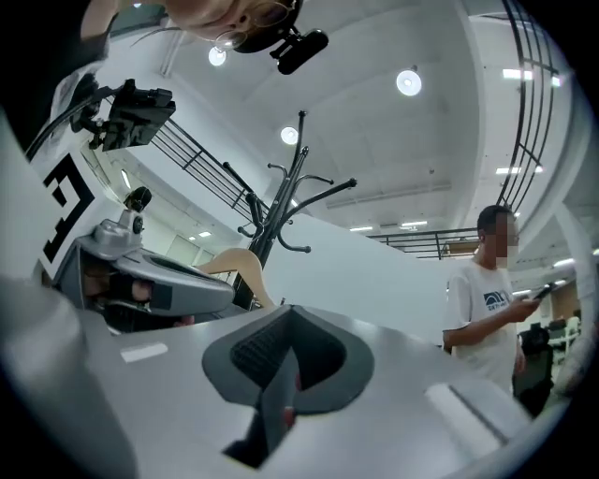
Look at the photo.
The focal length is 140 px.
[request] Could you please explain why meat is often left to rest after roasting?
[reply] Resting lets the juices redistribute so that the meat stays moist when it is carved.
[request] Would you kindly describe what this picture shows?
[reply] A fisheye view from a grey gripper device shows a black coat rack with a wooden hanger near it, a person in a white T-shirt looking at a phone, and part of another person's face at the top.
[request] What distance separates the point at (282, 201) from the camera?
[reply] 0.4 metres
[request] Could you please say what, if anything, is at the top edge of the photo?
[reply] Part of a person's face with glasses
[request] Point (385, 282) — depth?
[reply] 1.9 metres
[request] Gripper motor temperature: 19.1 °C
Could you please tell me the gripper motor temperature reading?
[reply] 19.1 °C
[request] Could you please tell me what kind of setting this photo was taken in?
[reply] A bright, high-ceilinged indoor space
